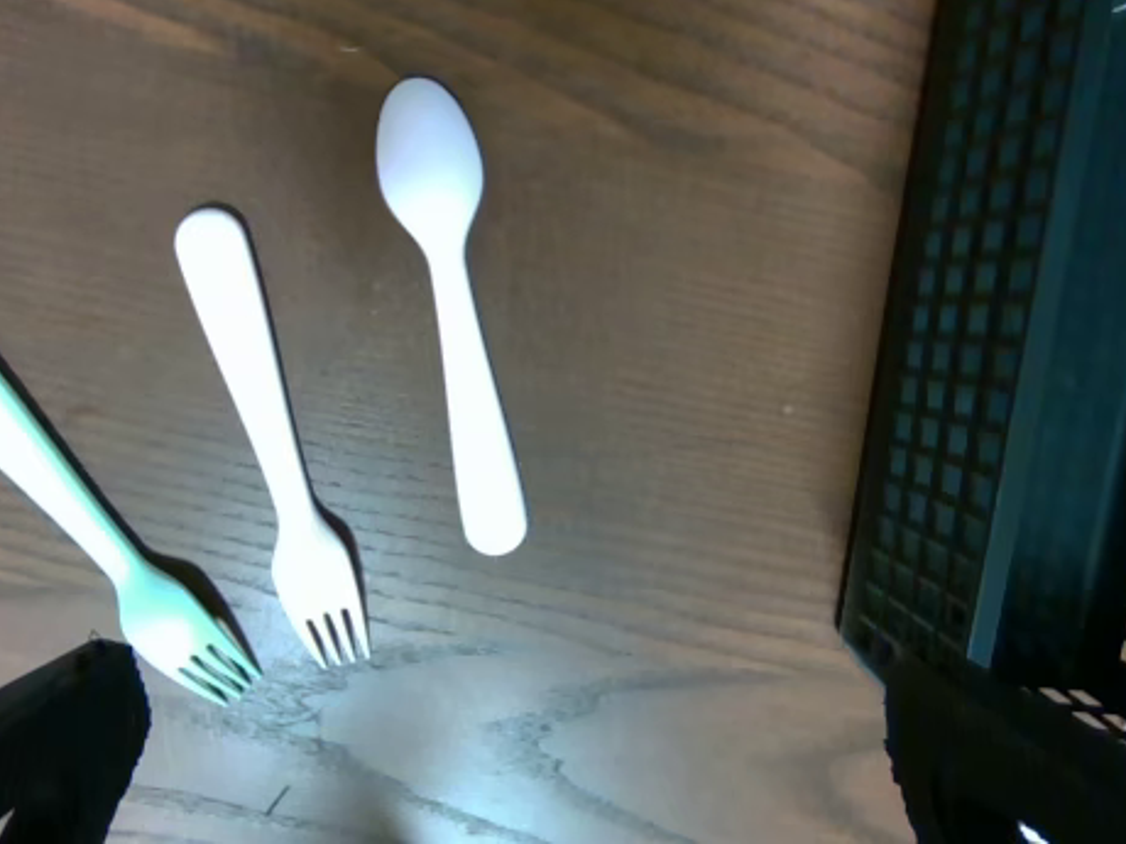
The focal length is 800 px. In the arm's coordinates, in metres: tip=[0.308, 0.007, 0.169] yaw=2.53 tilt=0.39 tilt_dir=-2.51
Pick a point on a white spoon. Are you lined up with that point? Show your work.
White spoon: at (429, 155)
Spot straight below the gripper: (432, 455)
Offset right in the picture ≈ -0.001 m
Offset up in the picture ≈ 0.099 m
Picture right, in the arm's axes = (cos(yaw), sin(yaw)) = (cos(2.53), sin(2.53)) = (-0.819, 0.574)
Picture up, in the arm's axes = (-sin(yaw), cos(yaw)) = (-0.574, -0.819)
Move = offset right × picture right + offset up × picture up = -0.001 × (-0.819, 0.574) + 0.099 × (-0.574, -0.819) = (-0.056, -0.082) m
Target = tip + move = (0.308, 0.007) + (-0.056, -0.082) = (0.252, -0.075) m
Distance to move = √((-0.056)² + (-0.082)²) = 0.099 m
Lined up (within 0.02 m)? 0.099 ≥ 0.02, so no
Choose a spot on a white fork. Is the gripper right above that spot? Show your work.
White fork: at (314, 573)
Spot straight below the gripper: (432, 455)
Offset right in the picture ≈ -0.039 m
Offset up in the picture ≈ -0.040 m
Picture right, in the arm's axes = (cos(yaw), sin(yaw)) = (cos(2.53), sin(2.53)) = (-0.819, 0.574)
Picture up, in the arm's axes = (-sin(yaw), cos(yaw)) = (-0.574, -0.819)
Move = offset right × picture right + offset up × picture up = -0.039 × (-0.819, 0.574) + (-0.040) × (-0.574, -0.819) = (0.055, 0.010) m
Target = tip + move = (0.308, 0.007) + (0.055, 0.010) = (0.363, 0.017) m
Distance to move = √(0.055² + 0.010²) = 0.056 m
Lined up (within 0.02 m)? 0.056 ≥ 0.02, so no
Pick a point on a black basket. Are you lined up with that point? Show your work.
Black basket: at (1066, 529)
Spot straight below the gripper: (432, 455)
Offset right in the picture ≈ 0.240 m
Offset up in the picture ≈ -0.030 m
Picture right, in the arm's axes = (cos(yaw), sin(yaw)) = (cos(2.53), sin(2.53)) = (-0.819, 0.574)
Picture up, in the arm's axes = (-sin(yaw), cos(yaw)) = (-0.574, -0.819)
Move = offset right × picture right + offset up × picture up = 0.240 × (-0.819, 0.574) + (-0.030) × (-0.574, -0.819) = (-0.179, 0.162) m
Target = tip + move = (0.308, 0.007) + (-0.179, 0.162) = (0.129, 0.169) m
Distance to move = √((-0.179)² + 0.162²) = 0.241 m
Lined up (within 0.02 m)? 0.241 ≥ 0.02, so no
